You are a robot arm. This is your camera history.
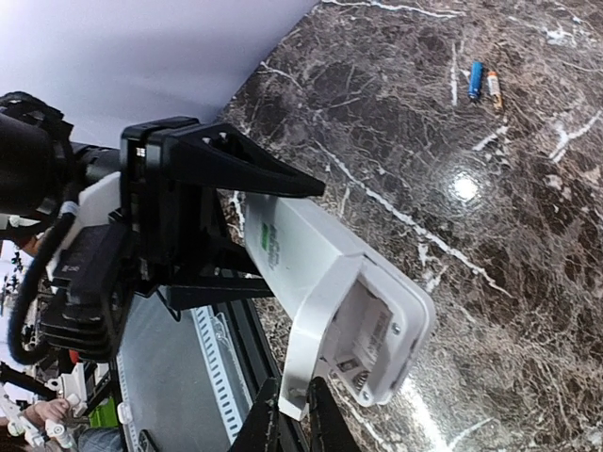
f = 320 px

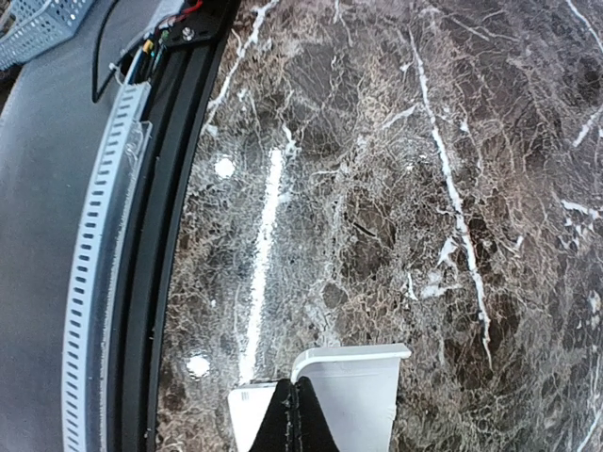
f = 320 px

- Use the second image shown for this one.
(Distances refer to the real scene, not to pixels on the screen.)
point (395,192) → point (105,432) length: 326 millimetres
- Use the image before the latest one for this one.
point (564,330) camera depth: 169 millimetres
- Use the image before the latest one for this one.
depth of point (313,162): 384 millimetres
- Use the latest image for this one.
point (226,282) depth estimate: 230 millimetres
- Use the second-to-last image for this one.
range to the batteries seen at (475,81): 254 millimetres
